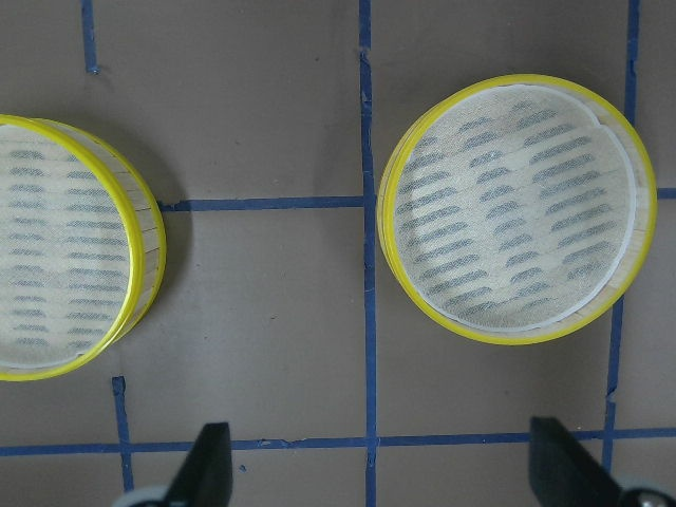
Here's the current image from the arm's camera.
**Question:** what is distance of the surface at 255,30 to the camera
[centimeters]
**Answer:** 43.0 centimeters

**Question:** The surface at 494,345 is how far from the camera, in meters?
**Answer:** 0.481 meters

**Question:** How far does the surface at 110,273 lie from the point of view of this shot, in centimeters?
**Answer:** 43.3 centimeters

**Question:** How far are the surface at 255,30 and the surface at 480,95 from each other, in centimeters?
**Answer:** 20.4 centimeters

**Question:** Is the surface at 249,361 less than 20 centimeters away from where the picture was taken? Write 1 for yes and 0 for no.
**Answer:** 0

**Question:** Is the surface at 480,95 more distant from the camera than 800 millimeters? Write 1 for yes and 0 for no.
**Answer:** 0

